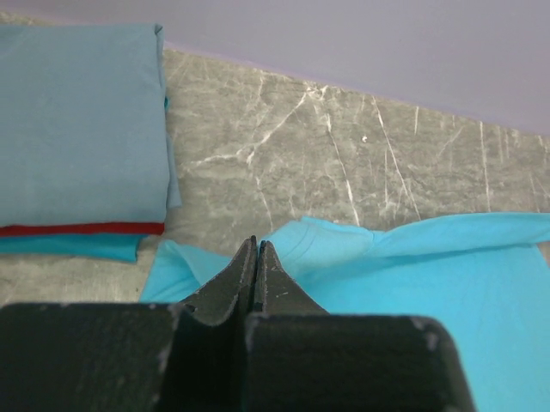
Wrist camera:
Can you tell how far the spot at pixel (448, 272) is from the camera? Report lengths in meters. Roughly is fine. Around 0.46 m.
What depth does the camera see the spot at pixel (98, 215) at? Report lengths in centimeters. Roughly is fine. Around 26 cm.
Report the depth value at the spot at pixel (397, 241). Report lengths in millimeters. Around 436 mm.
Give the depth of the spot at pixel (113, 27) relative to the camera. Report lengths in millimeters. Around 330 mm.
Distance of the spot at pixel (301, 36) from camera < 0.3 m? No.
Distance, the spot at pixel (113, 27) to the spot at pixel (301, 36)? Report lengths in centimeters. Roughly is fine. Around 24 cm.
